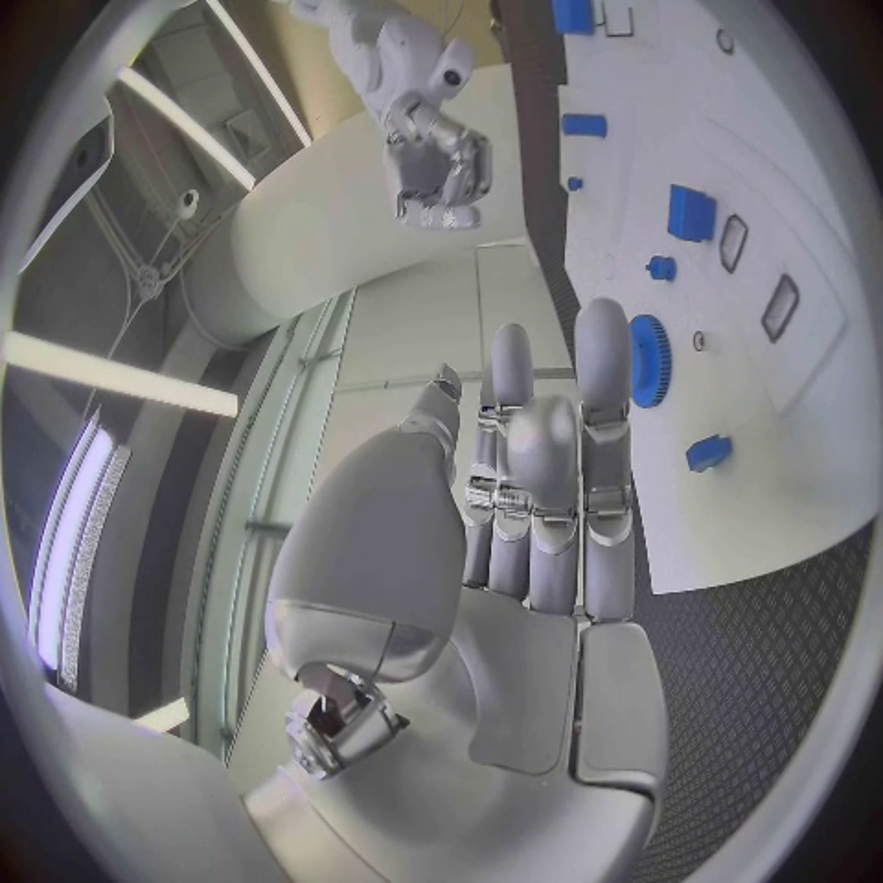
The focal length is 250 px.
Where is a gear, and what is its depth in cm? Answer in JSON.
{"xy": [648, 359], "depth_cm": 14.5}
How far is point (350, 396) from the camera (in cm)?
123.9
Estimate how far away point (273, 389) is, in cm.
182.2
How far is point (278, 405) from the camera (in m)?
1.89
